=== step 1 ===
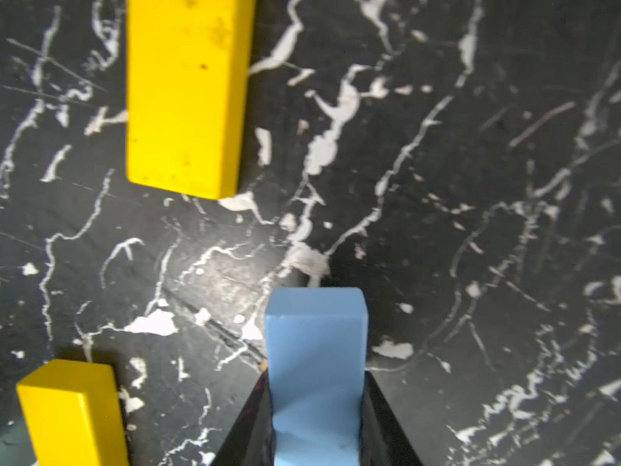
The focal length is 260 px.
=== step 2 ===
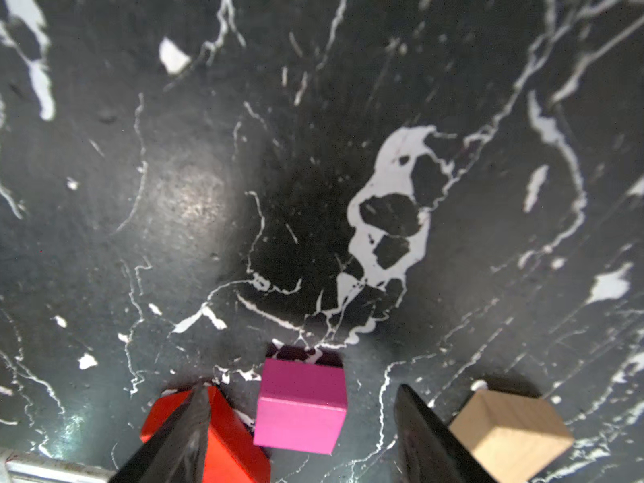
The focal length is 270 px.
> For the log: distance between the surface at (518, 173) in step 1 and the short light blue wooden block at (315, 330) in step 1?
I'd say 79 mm.
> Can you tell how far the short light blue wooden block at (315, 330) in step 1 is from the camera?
Roughly 72 mm from the viewpoint.
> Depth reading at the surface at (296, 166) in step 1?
Close to 89 mm.
